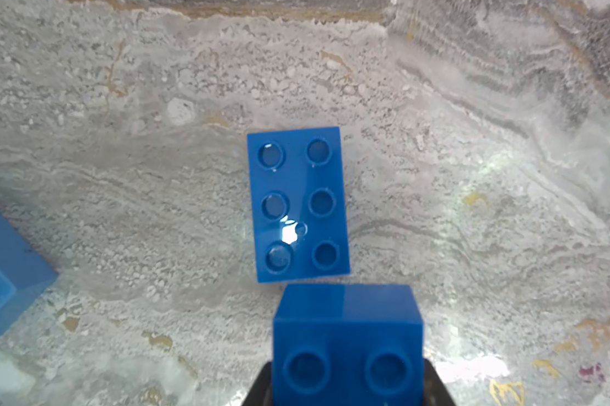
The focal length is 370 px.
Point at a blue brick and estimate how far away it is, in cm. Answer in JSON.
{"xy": [349, 363], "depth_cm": 7.7}
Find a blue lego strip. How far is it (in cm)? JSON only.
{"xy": [294, 160], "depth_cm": 12.5}
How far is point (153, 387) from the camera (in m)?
0.14
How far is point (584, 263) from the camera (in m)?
0.15
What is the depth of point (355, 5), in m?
0.15
